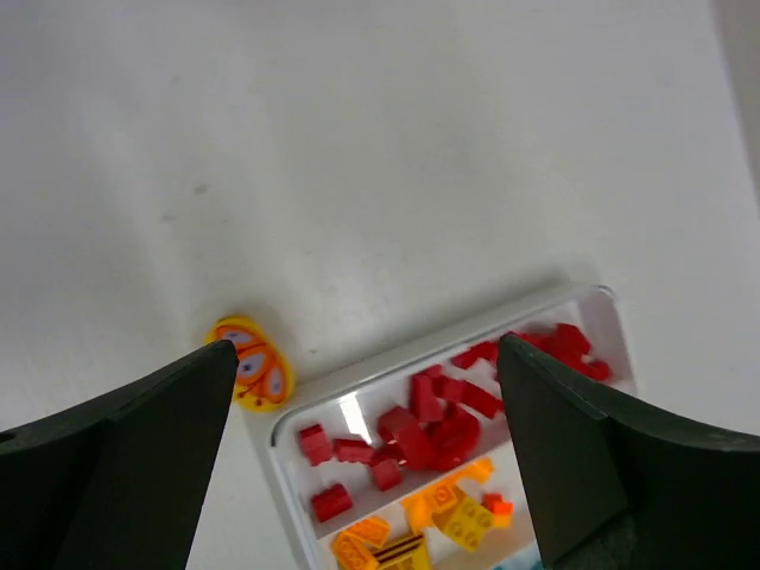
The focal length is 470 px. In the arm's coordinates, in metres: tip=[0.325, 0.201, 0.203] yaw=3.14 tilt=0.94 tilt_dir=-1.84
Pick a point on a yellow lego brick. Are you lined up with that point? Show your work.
Yellow lego brick: at (373, 531)
Where the gripper would land if lowered vertically: (285, 321)
Offset right in the image ~ 0.056 m
Offset up in the image ~ -0.145 m
Image right, in the arm's axes = (cos(yaw), sin(yaw)) = (cos(3.14), sin(3.14)) = (-1.000, 0.002)
Image up, in the arm's axes = (-sin(yaw), cos(yaw)) = (-0.002, -1.000)
Move = offset right * image right + offset up * image up = 0.056 * (-1.000, 0.002) + (-0.145) * (-0.002, -1.000) = (-0.056, 0.145) m
Goal = tip + move = (0.325, 0.201) + (-0.056, 0.145) = (0.269, 0.346) m
Length of the move = sqrt((-0.056)**2 + 0.145**2) = 0.155 m
Lined up (within 0.02 m)? 0.155 >= 0.02, so no
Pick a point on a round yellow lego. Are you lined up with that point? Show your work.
Round yellow lego: at (265, 380)
Where the gripper would land if lowered vertically: (285, 321)
Offset right in the image ~ -0.017 m
Offset up in the image ~ -0.034 m
Image right, in the arm's axes = (cos(yaw), sin(yaw)) = (cos(3.14), sin(3.14)) = (-1.000, 0.002)
Image up, in the arm's axes = (-sin(yaw), cos(yaw)) = (-0.002, -1.000)
Move = offset right * image right + offset up * image up = -0.017 * (-1.000, 0.002) + (-0.034) * (-0.002, -1.000) = (0.017, 0.034) m
Goal = tip + move = (0.325, 0.201) + (0.017, 0.034) = (0.342, 0.235) m
Length of the move = sqrt(0.017**2 + 0.034**2) = 0.038 m
Lined up (within 0.02 m)? 0.038 >= 0.02, so no
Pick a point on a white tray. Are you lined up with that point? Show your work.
White tray: at (349, 412)
Where the gripper would land if lowered vertically: (285, 321)
Offset right in the image ~ 0.041 m
Offset up in the image ~ -0.063 m
Image right, in the arm's axes = (cos(yaw), sin(yaw)) = (cos(3.14), sin(3.14)) = (-1.000, 0.002)
Image up, in the arm's axes = (-sin(yaw), cos(yaw)) = (-0.002, -1.000)
Move = offset right * image right + offset up * image up = 0.041 * (-1.000, 0.002) + (-0.063) * (-0.002, -1.000) = (-0.041, 0.063) m
Goal = tip + move = (0.325, 0.201) + (-0.041, 0.063) = (0.284, 0.264) m
Length of the move = sqrt((-0.041)**2 + 0.063**2) = 0.075 m
Lined up (within 0.02 m)? 0.075 >= 0.02, so no
